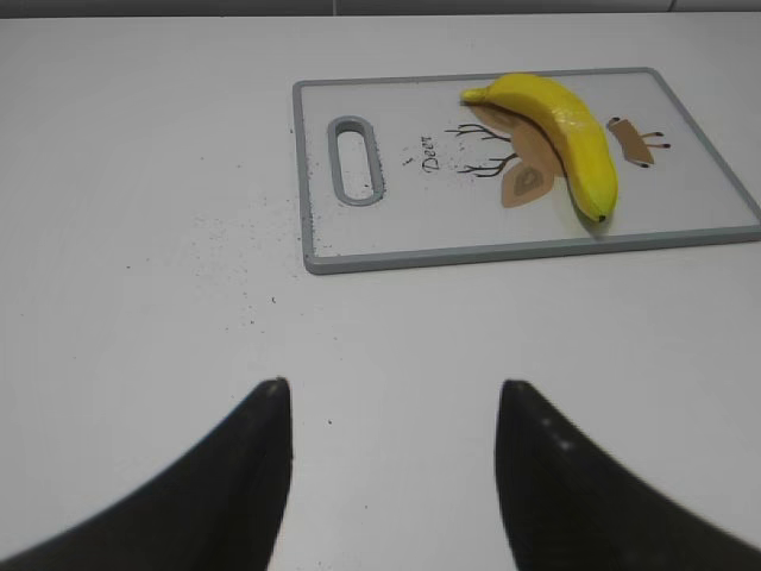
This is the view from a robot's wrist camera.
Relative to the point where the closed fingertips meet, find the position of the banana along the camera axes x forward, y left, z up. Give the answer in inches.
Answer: [14.7, -5.0, 6.9]
